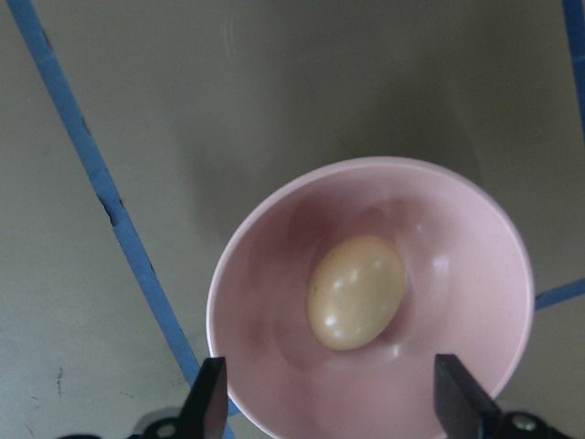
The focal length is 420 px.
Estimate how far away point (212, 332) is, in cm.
16.7
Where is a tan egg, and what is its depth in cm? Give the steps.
Position in the image: (358, 283)
Opposite edges: (321, 342), (388, 241)
Apparent size = √((388 - 321)² + (342 - 241)²) = 121 px
Physical size ≈ 5.9 cm
Depth = focal length × physical size / apparent size = 420 × 5.9 / 121 = 20.5 cm
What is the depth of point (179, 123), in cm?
19.9
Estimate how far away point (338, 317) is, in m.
0.199
